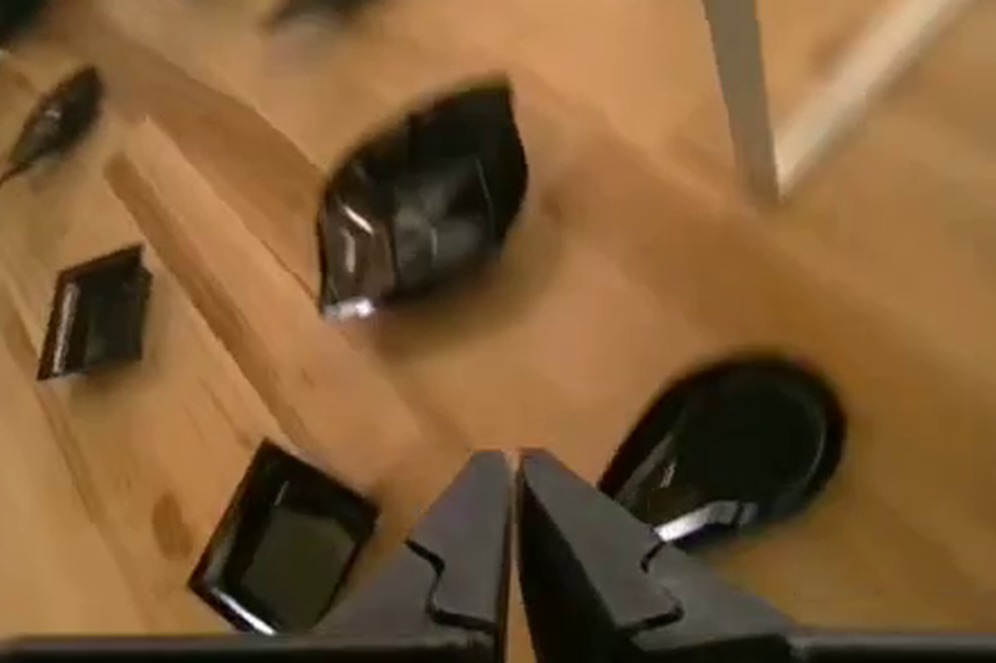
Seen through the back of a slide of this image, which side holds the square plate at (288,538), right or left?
right

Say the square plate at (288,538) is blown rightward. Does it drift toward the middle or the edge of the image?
the middle

